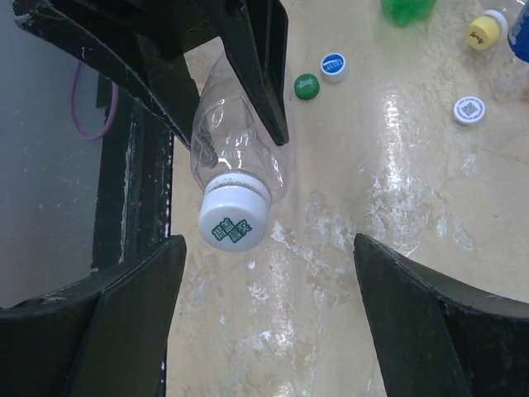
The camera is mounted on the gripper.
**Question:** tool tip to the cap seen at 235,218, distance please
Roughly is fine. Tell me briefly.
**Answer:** From the end effector fingertips to the cap seen at 235,218 it is 1 inch.

